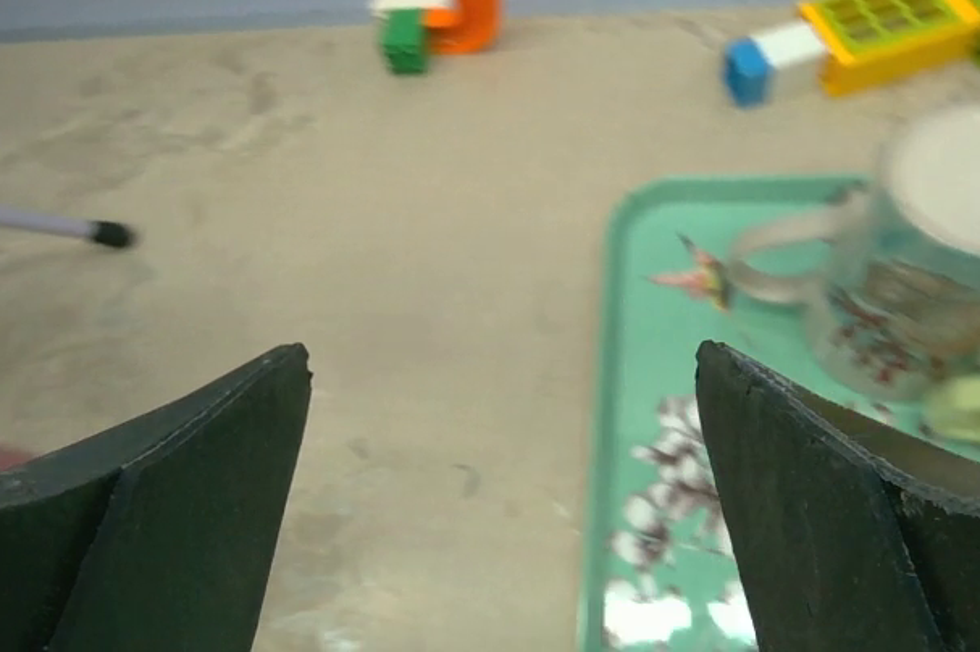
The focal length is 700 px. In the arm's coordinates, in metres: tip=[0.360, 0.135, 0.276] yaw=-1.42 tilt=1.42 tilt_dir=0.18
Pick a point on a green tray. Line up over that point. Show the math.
Green tray: pixel (661, 578)
Spot straight below the gripper: (603, 605)
Gap right in the picture ≈ 0.029 m
Gap up in the picture ≈ 0.011 m
Picture right, in the arm's axes = (cos(yaw), sin(yaw)) = (cos(-1.42), sin(-1.42)) = (0.150, -0.989)
Picture up, in the arm's axes = (-sin(yaw), cos(yaw)) = (0.989, 0.150)
Move = gap right · picture right + gap up · picture up = 0.029 · (0.150, -0.989) + 0.011 · (0.989, 0.150) = (0.015, -0.027) m
New position = tip + move = (0.360, 0.135) + (0.015, -0.027) = (0.375, 0.108) m
Length of the move = √(0.015² + (-0.027)²) = 0.031 m
Already lined up (within 0.02 m)? 0.031 ≥ 0.02, so no
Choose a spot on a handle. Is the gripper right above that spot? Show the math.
Handle: pixel (812, 225)
Spot straight below the gripper: (603, 605)
Gap right in the picture ≈ 0.119 m
Gap up in the picture ≈ 0.143 m
Picture right, in the arm's axes = (cos(yaw), sin(yaw)) = (cos(-1.42), sin(-1.42)) = (0.150, -0.989)
Picture up, in the arm's axes = (-sin(yaw), cos(yaw)) = (0.989, 0.150)
Move = gap right · picture right + gap up · picture up = 0.119 · (0.150, -0.989) + 0.143 · (0.989, 0.150) = (0.159, -0.096) m
New position = tip + move = (0.360, 0.135) + (0.159, -0.096) = (0.519, 0.039) m
Length of the move = √(0.159² + (-0.096)²) = 0.186 m
Lined up (within 0.02 m)? 0.186 ≥ 0.02, so no
